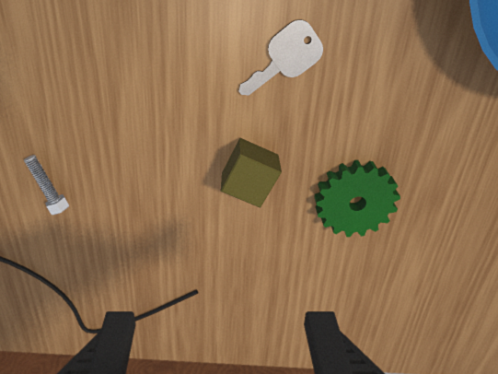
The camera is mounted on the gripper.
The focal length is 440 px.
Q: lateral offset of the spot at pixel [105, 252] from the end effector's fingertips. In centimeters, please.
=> Left 7.9 centimeters
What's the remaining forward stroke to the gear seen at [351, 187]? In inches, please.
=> 4.6 inches
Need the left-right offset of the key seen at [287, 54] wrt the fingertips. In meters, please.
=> Right 0.035 meters
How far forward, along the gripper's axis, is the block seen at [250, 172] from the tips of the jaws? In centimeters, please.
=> 10.4 centimeters
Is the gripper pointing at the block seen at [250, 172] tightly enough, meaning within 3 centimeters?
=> Yes
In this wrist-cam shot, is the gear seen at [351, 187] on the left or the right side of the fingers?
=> Right
